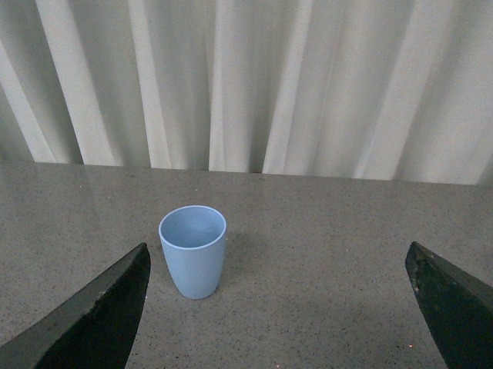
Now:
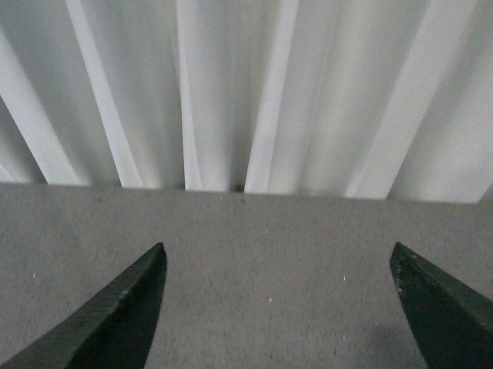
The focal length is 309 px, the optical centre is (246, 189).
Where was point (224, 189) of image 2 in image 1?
[244, 171]
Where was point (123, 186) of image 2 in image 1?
[153, 167]
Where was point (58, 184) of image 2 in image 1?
[94, 164]
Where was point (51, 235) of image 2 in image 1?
[90, 200]
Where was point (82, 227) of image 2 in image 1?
[118, 195]
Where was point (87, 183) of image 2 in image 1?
[120, 164]
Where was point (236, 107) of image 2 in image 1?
[258, 91]
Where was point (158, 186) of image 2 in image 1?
[184, 167]
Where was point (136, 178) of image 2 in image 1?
[166, 159]
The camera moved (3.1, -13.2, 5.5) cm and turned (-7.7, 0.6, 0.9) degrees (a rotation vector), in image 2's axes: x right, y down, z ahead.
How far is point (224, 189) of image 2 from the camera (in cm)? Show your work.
In image 1: (244, 171)
Lens distortion: small
Corrected for the turn = (244, 171) rotated by (7.7, -0.6, -0.9) degrees = (240, 129)
Disparity in y = 129 - 189 = -60 px
Pixels from centre = 129 - 189 = -60 px
Depth = (focal length · move down - pixels from centre · move ahead) / disparity = (309 · (-13.2) - (-60) · 5.5) / (-60) = (-4078.8 - (-330)) / (-60) = -3748.8 / (-60) = 62.5 cm
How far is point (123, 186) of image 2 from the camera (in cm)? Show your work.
In image 1: (153, 167)
Lens distortion: small
Corrected for the turn = (153, 167) rotated by (7.7, -0.6, -0.9) degrees = (147, 126)
Disparity in y = 126 - 186 = -60 px
Pixels from centre = 126 - 189 = -63 px
Depth = (focal length · move down - pixels from centre · move ahead) / disparity = (309 · (-13.2) - (-63) · 5.5) / (-60) = (-4078.8 - (-346.5)) / (-60) = -3732.3 / (-60) = 62.2 cm
